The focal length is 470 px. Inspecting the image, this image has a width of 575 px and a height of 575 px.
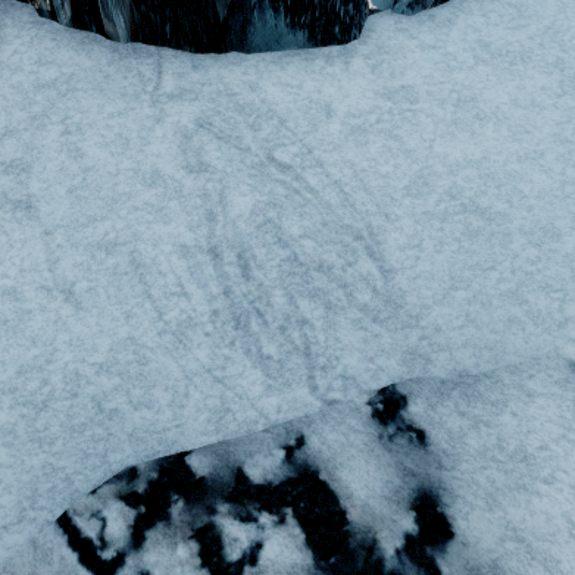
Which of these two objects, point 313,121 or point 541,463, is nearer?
point 541,463

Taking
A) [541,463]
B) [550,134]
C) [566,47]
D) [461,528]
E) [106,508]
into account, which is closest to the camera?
[106,508]

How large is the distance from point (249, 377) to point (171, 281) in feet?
2.57

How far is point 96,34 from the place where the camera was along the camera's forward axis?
3.34m

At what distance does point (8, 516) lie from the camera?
7.56 ft

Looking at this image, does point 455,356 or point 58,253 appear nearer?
point 58,253

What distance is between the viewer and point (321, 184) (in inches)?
134

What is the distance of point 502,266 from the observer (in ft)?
11.3

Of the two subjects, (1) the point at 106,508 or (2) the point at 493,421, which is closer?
(1) the point at 106,508

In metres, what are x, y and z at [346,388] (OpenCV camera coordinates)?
(0.35, 0.62, 2.98)

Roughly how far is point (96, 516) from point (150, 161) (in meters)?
2.23

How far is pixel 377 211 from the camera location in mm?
3436

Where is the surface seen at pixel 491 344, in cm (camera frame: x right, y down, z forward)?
(130, 37, 323)

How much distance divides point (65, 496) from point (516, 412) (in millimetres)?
2644

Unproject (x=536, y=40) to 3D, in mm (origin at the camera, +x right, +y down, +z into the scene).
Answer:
(2144, -2167, 4321)

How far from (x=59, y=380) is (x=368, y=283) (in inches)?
80.4

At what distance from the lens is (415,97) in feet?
12.5

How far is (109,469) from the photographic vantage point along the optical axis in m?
2.51

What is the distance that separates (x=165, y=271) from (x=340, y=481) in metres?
1.62

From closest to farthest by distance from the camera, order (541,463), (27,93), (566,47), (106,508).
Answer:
(106,508) → (541,463) → (27,93) → (566,47)

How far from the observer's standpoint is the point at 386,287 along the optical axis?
3.26m

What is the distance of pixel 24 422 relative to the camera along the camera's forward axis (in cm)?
248

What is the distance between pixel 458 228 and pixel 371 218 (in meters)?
0.62
